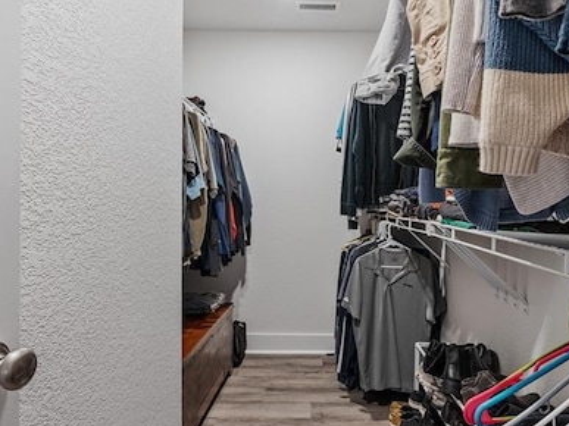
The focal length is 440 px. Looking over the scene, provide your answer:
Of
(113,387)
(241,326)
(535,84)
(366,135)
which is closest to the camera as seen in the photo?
(535,84)

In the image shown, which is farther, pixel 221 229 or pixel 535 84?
pixel 221 229

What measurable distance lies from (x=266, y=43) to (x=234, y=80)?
0.37 m

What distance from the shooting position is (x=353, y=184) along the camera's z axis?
239cm

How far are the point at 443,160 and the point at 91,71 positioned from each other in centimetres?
79

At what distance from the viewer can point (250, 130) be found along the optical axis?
340cm

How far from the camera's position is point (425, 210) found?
77.9 inches

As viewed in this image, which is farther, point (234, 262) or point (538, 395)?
point (234, 262)

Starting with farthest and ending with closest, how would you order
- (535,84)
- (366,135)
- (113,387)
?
(366,135) → (113,387) → (535,84)

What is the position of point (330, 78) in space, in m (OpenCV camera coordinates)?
(0.35, -1.03, 3.34)

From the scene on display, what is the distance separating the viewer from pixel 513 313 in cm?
166

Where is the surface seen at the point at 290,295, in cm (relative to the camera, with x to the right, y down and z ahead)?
(5, 63, 340)

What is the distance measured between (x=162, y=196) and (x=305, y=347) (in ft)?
7.38

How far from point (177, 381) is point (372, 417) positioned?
1164mm

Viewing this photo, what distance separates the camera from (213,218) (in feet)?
8.19

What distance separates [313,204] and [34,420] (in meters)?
2.67

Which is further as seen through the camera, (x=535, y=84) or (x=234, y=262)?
(x=234, y=262)

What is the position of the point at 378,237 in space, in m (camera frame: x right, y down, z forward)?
(0.59, 0.15, 2.72)

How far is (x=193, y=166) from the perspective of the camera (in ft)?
6.61

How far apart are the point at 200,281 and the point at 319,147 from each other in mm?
1344

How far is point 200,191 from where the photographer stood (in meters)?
2.14

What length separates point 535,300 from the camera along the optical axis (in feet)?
4.87

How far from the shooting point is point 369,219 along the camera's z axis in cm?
338
